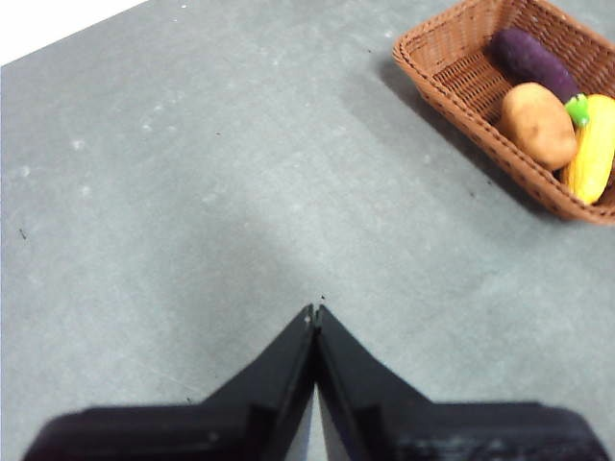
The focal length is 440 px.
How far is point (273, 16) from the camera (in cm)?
62.5
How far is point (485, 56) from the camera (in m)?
0.544
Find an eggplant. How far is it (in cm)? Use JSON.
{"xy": [517, 52], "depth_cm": 49.8}
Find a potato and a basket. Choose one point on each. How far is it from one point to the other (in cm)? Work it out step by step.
Potato: at (536, 122), depth ≈ 42.1 cm
Basket: at (440, 53), depth ≈ 52.1 cm
Offset across the image ≈ 12.4 cm
Depth offset = 52.1 − 42.1 = 10.0 cm
Total distance = √(offset across the image² + depth offset²) = √(12.4² + 10.0²) = 15.9 cm
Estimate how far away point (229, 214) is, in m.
0.468
